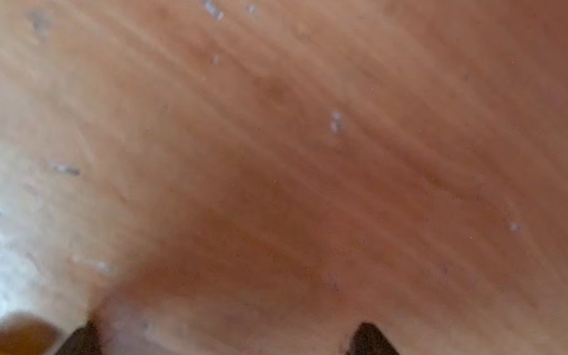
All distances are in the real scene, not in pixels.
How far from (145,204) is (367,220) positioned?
0.053m

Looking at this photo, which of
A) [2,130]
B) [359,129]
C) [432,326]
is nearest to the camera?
[2,130]

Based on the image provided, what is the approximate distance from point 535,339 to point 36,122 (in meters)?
0.141

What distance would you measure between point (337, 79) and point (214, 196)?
0.037m

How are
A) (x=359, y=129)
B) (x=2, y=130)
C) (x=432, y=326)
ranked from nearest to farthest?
(x=2, y=130) → (x=359, y=129) → (x=432, y=326)

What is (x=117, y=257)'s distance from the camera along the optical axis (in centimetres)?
9.5

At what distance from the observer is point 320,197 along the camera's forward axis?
0.106 meters

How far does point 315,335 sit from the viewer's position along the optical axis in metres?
0.117

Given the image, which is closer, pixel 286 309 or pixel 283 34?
pixel 283 34

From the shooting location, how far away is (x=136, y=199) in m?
0.093

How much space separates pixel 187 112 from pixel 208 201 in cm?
2.0

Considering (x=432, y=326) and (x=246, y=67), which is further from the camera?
(x=432, y=326)

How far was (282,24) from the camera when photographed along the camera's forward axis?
0.090 meters

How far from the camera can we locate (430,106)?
107 millimetres

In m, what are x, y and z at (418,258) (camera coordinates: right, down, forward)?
(0.033, 0.018, 0.119)

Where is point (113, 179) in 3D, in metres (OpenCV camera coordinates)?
(-0.037, 0.000, 0.090)

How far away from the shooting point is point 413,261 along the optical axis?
119 mm

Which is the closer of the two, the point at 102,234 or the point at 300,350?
the point at 102,234

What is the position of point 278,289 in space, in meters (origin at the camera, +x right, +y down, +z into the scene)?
(-0.002, 0.024, 0.110)

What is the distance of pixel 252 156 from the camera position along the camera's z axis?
9.7cm

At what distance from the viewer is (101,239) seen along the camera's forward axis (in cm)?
9.3

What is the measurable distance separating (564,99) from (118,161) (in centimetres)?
11.0
